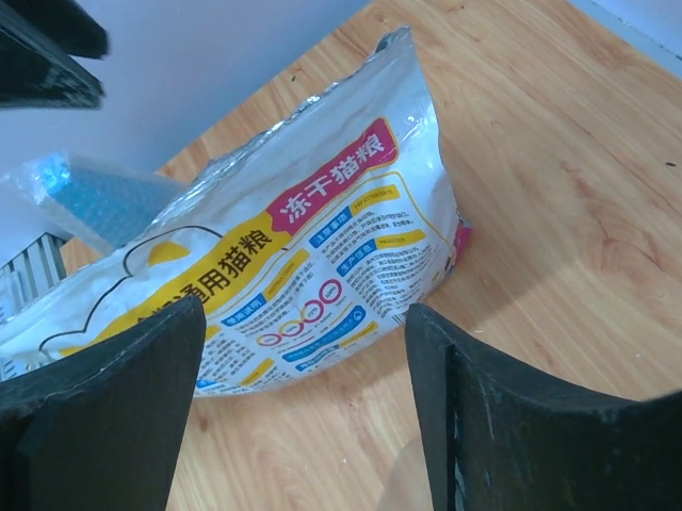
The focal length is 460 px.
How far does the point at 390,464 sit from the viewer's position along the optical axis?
1.367 ft

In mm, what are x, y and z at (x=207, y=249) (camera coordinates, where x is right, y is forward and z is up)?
(-75, 254, 3)

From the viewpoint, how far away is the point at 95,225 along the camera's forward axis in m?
0.429

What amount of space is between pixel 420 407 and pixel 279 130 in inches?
6.17

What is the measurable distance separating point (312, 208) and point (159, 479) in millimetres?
187

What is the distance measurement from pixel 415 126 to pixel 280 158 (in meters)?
0.078

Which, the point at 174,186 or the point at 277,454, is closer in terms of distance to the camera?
the point at 277,454

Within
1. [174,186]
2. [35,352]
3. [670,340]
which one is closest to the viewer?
[35,352]

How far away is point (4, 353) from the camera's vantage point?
0.843 feet

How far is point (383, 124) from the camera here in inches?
9.94

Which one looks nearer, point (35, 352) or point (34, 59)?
point (34, 59)

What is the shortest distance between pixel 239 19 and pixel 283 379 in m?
0.453

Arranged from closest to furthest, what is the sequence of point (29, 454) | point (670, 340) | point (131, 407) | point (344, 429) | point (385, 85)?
point (29, 454), point (131, 407), point (385, 85), point (670, 340), point (344, 429)

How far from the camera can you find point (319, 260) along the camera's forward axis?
0.977ft

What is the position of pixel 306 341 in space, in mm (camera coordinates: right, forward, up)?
(-25, 329, -62)

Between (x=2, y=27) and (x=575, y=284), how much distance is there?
1.425ft

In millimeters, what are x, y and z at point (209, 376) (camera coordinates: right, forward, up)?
(-93, 318, -85)

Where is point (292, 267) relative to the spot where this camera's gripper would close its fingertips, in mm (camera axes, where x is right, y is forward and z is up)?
(-19, 141, 9)

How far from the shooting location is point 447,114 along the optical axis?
511 mm

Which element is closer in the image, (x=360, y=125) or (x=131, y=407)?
(x=131, y=407)

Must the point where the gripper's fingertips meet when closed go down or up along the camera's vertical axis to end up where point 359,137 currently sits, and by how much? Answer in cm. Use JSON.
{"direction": "up", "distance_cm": 8.1}

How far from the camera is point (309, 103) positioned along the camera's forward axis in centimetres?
22.3

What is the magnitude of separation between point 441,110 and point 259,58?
0.269 meters

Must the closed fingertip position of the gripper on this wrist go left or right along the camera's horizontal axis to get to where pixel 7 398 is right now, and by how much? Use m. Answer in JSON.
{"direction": "left", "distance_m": 0.041}

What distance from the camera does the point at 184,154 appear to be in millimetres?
624

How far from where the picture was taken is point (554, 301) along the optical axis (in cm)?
41.6

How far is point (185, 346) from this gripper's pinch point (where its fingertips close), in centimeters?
3.9
